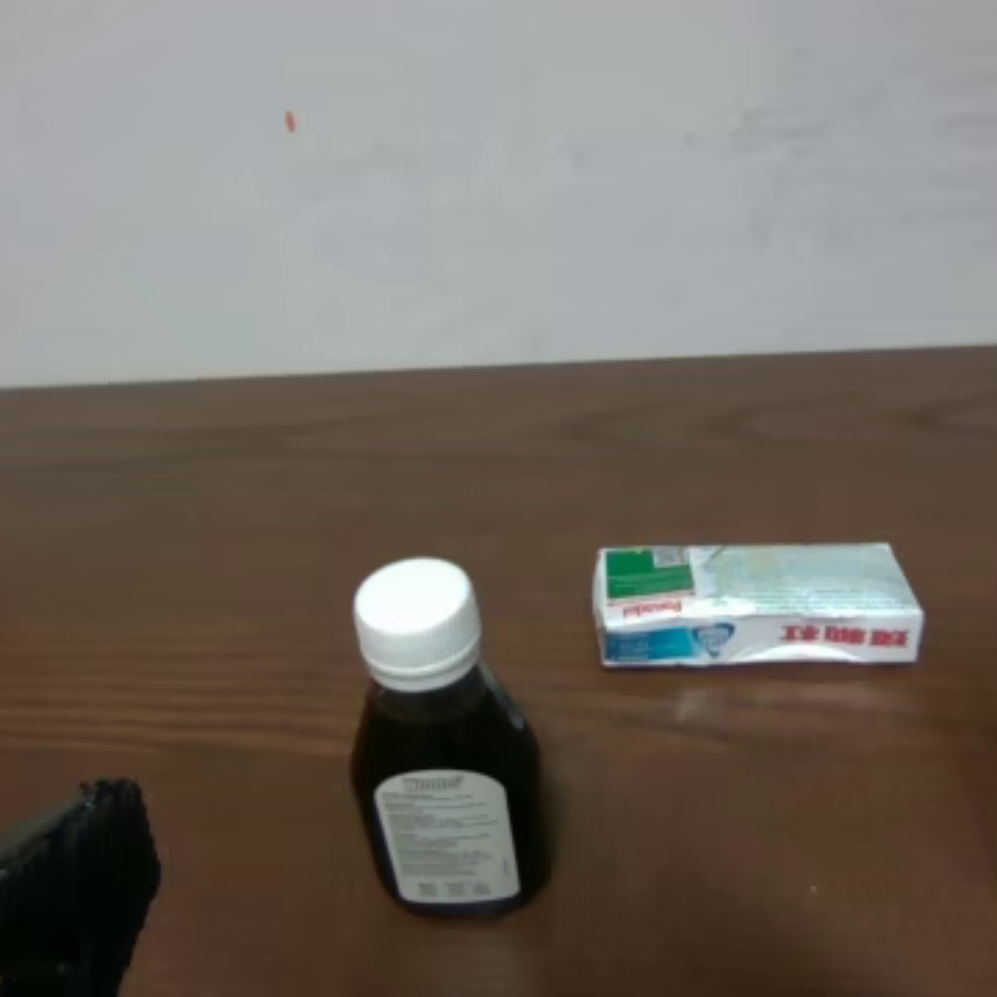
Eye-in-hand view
**how far ahead of the gripper tips is the box near (702, 607) along its axis**
213 mm.

**How far in the gripper's pointing direction does the bottle near (444, 765) lie beyond the fingertips?**
107 mm.

**Quick one: lateral offset from the jaws to the box near (702, 607)?**
54 mm right.

**gripper to the bottle near (444, 765): go left or go right?**
Left.

